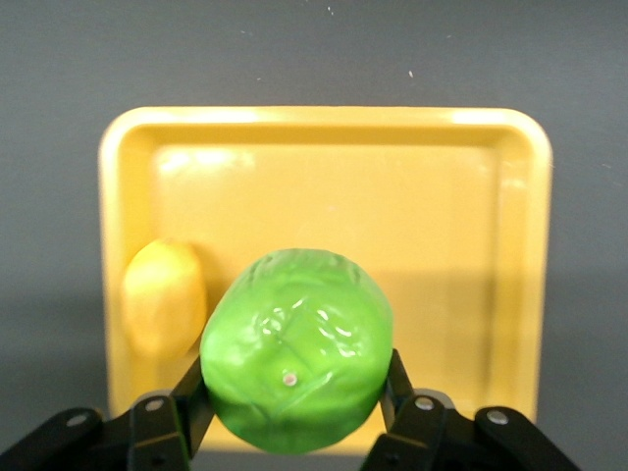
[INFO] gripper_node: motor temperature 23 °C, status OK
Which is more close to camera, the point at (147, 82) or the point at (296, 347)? The point at (296, 347)
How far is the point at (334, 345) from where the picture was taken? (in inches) 5.0 inches
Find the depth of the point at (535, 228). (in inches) 10.8 inches
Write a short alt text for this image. A robot gripper holding a glossy green object over a yellow tray.
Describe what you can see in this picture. A black gripper holds a shiny green, rounded object above a yellow tray that has a smaller yellow, oval object in it, all against a grey surface.
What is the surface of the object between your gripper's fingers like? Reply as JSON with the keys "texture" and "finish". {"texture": "bumpy and creased", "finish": "glossy"}
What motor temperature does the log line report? The log reports a motor temperature of 23 °C.
